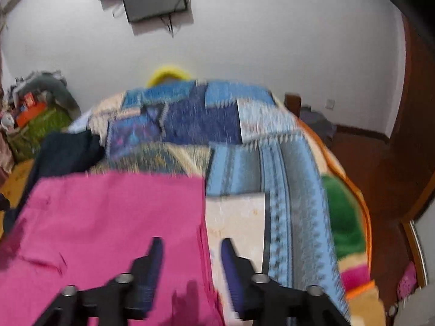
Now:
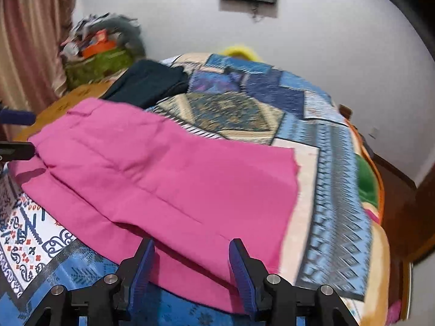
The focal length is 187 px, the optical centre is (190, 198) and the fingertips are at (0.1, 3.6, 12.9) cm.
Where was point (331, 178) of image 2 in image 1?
[290, 240]
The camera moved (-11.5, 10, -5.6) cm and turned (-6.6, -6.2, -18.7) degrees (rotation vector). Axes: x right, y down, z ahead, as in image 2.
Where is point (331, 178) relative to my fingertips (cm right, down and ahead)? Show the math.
Match in image 1: (290, 240)
Lens distortion: too large to triangulate
Depth ≈ 24.2 cm
Right of the camera ≈ 23.2 cm
Down from the camera ≈ -3.3 cm
Offset = (right, down, depth) - fingertips = (23.2, -3.3, 24.2) - (0.1, 3.6, 12.9) = (23.1, -6.9, 11.3) cm
If I closed now, would that point be between the fingertips? no
